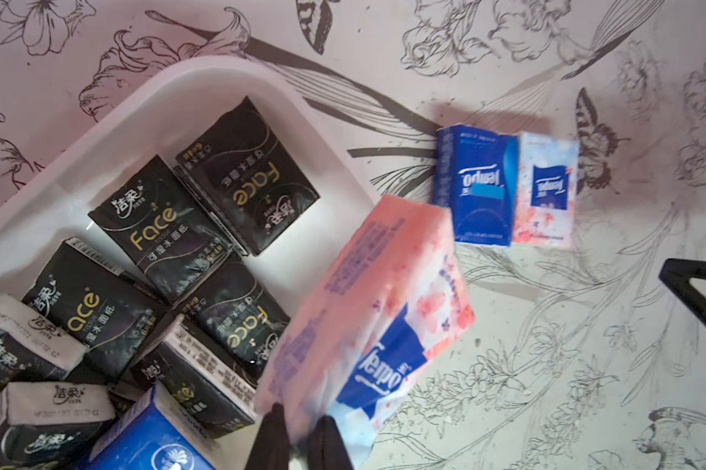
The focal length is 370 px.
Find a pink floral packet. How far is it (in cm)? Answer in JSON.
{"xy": [375, 312], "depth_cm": 8.3}
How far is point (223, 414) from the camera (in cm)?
19.1
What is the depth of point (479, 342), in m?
0.283
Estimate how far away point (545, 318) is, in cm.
29.7
